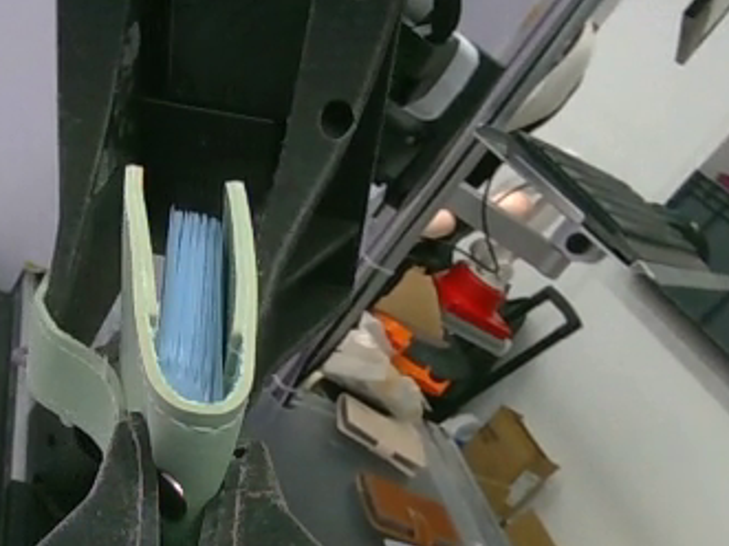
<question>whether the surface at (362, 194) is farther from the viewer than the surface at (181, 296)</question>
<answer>yes</answer>
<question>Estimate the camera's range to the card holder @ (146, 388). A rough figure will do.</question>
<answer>Roughly 11 cm from the viewpoint.</answer>
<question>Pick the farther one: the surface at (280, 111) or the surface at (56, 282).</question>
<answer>It would be the surface at (280, 111).</answer>
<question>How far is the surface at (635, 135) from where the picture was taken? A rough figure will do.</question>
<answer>I'd say 292 cm.</answer>
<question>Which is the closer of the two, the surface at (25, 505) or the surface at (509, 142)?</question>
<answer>It's the surface at (25, 505).</answer>
